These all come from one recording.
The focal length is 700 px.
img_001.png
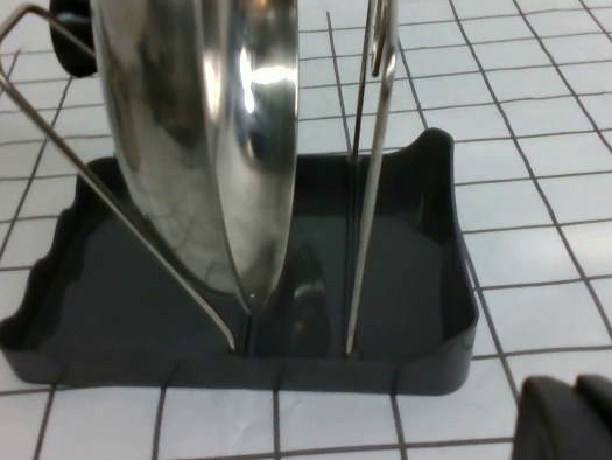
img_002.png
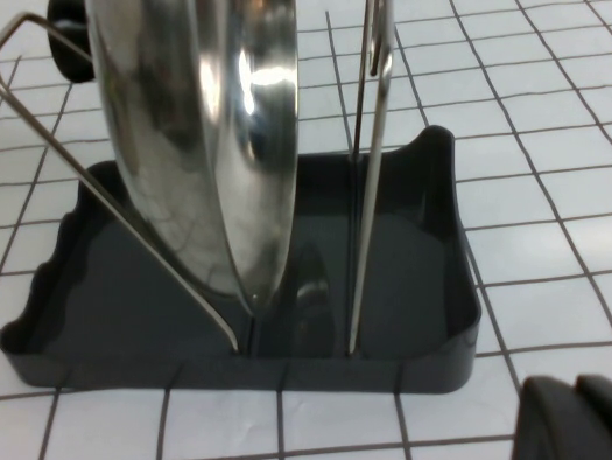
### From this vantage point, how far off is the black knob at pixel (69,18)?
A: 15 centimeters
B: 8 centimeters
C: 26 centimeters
C

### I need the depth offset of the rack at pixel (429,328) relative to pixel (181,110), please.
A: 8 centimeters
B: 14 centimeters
B

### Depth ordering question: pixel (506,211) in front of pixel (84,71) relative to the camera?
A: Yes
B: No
B

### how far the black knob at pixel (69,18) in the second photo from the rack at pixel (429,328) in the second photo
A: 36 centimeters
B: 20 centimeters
B

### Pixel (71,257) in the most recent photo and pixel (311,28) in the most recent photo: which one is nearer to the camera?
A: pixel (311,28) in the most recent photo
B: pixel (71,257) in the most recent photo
B

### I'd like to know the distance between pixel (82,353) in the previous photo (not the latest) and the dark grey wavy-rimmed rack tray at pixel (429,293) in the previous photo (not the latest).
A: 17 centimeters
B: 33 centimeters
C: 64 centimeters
A

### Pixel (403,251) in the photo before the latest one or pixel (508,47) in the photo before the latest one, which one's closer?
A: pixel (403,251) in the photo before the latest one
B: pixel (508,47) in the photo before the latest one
A

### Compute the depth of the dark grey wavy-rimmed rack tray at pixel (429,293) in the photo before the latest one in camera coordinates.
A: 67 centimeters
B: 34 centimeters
B

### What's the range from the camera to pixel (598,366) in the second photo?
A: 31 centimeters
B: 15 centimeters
A

